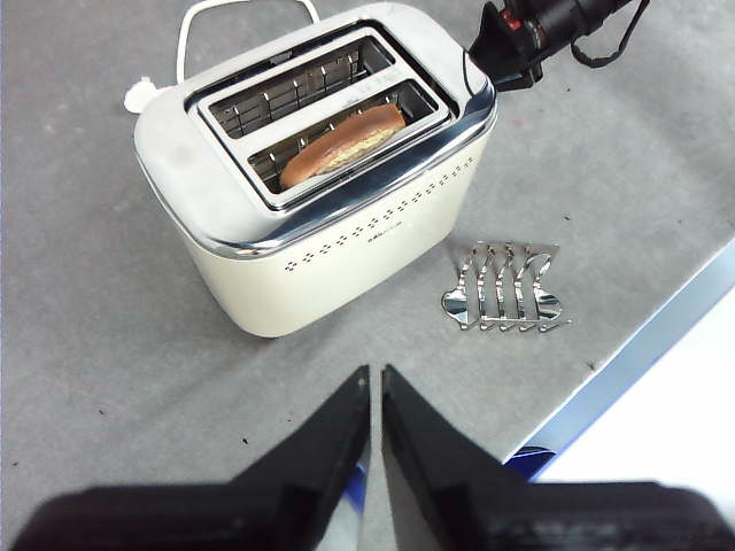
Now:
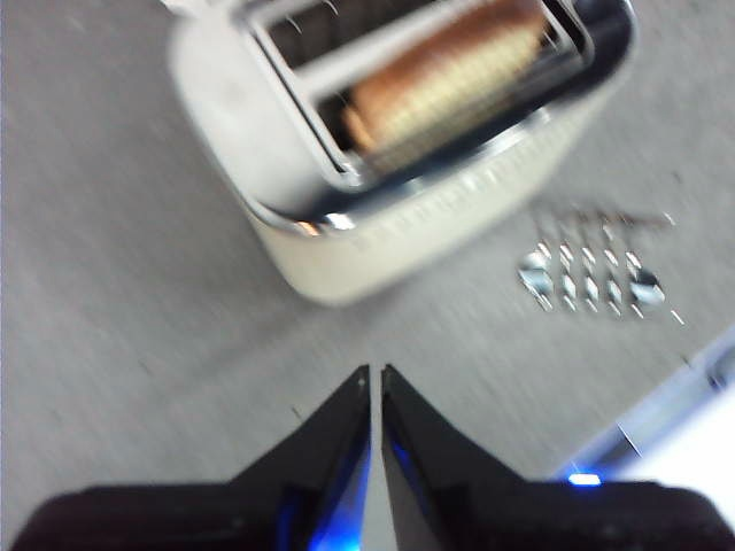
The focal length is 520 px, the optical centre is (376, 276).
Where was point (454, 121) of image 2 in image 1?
[357, 165]
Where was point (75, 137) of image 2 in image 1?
[41, 216]
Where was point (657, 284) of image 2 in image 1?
[557, 301]
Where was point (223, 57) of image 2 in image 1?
[173, 128]
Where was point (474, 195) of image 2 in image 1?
[386, 228]
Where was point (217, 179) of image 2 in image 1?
[172, 243]
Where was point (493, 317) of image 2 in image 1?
[422, 342]
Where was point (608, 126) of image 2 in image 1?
[504, 181]
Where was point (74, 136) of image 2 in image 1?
[40, 215]
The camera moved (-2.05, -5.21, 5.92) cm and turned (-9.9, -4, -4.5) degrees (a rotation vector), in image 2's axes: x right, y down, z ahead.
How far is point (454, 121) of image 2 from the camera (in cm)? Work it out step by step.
Match in image 1: (357, 165)
Lens distortion: small
With the camera's turn undone = (357, 165) rotated by (9.9, 4, 4.5) degrees = (406, 67)
Disparity in y = 67 − 121 = -54 px
Pixels from centre = 67 − 276 = -209 px
Depth = (focal length × move down − pixels from centre × move ahead) / disparity = (520 × (-5.21) − (-209) × 5.92) / (-54) = (-2709.2 − (-1237.28)) / (-54) = -1471.92 / (-54) = 27.3 cm
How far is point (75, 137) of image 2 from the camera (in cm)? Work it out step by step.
Match in image 1: (41, 216)
Lens distortion: small
With the camera's turn undone = (41, 216) rotated by (9.9, 4, 4.5) degrees = (88, 102)
Disparity in y = 102 − 137 = -35 px
Pixels from centre = 102 − 276 = -174 px
Depth = (focal length × move down − pixels from centre × move ahead) / disparity = (520 × (-5.21) − (-174) × 5.92) / (-35) = (-2709.2 − (-1030.08)) / (-35) = -1679.12 / (-35) = 48.0 cm
